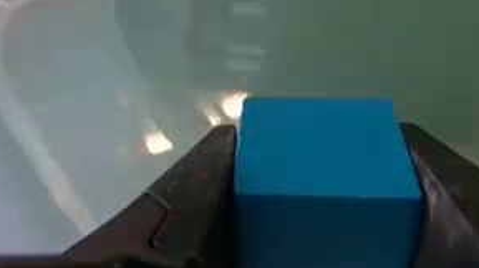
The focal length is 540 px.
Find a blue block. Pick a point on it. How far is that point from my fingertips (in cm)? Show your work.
Where the fingertips would meet: at (313, 155), depth ≈ 11.0 cm
Blue block: at (327, 204), depth ≈ 8.0 cm
Forward = object depth - fingertip depth = 8.0 - 11.0 = -3.0 cm
Right of the fingertips ≈ -0.1 cm
Down from the fingertips ≈ 0.2 cm
Distance = √(forward² + right² + down²) = √((-3.0)² + (-0.1)² + 0.2²) = 3.0 cm
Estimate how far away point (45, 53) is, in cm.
13.1
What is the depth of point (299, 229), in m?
0.082
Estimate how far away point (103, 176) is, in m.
0.140
